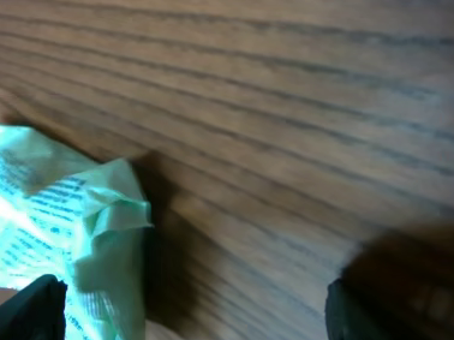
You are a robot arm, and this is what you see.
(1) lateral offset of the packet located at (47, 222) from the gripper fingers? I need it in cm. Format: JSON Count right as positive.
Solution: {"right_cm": -4.9}
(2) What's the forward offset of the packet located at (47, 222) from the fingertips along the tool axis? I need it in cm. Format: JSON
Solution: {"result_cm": 2.9}
